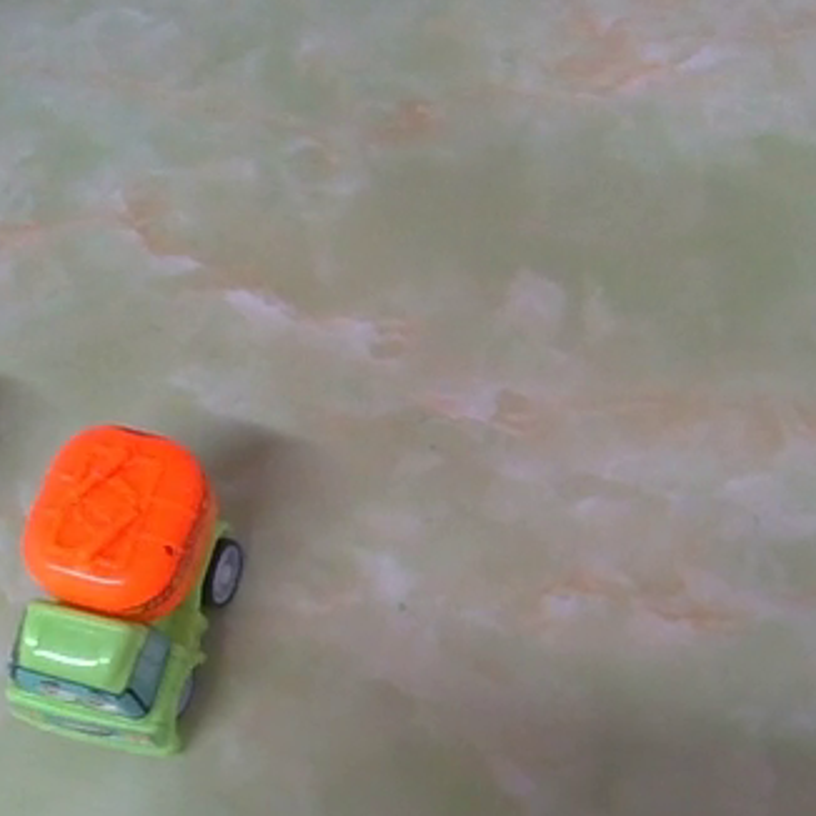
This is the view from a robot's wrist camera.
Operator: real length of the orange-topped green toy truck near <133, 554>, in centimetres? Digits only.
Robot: 5.4
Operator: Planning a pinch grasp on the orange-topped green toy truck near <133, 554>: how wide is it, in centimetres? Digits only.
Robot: 3.2
